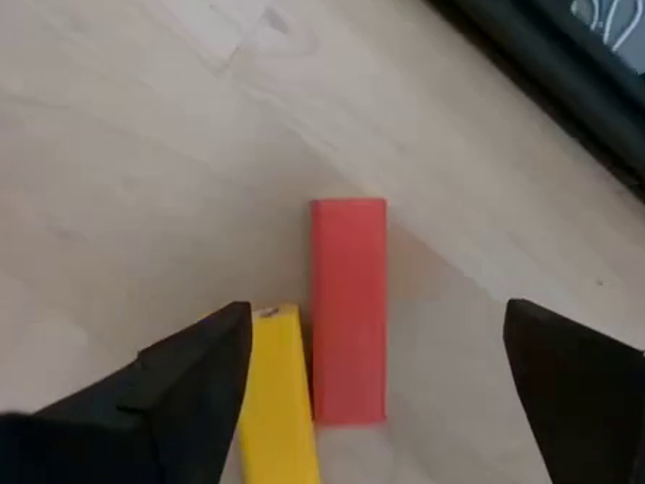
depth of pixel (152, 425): 6.0 cm.
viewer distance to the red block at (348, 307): 14.6 cm.
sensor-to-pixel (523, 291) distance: 16.6 cm.
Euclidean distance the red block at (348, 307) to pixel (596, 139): 10.2 cm.
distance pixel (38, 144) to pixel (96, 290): 4.9 cm.
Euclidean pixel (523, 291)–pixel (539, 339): 8.2 cm.
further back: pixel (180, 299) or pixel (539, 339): Pixel (180, 299).
